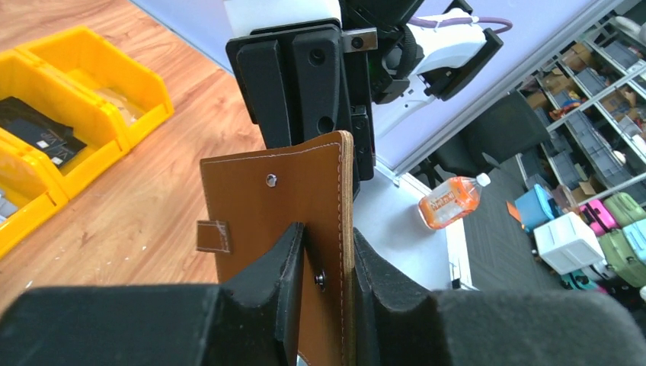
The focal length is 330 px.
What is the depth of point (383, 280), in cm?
8.1
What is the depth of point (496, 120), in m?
2.492
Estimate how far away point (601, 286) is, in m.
3.470
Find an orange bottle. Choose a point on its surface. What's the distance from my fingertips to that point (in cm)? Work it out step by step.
Where the fingertips would meet: at (327, 227), depth ≈ 14.9 cm
Orange bottle: at (452, 201), depth ≈ 86.0 cm
Ahead = object depth − fingertip depth = 86.0 − 14.9 = 71.1 cm
Right of the fingertips ≈ 32.4 cm
Down from the fingertips ≈ 2.2 cm
Distance = √(ahead² + right² + down²) = √(71.1² + 32.4² + 2.2²) = 78.2 cm
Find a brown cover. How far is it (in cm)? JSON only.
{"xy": [254, 209], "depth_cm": 17.4}
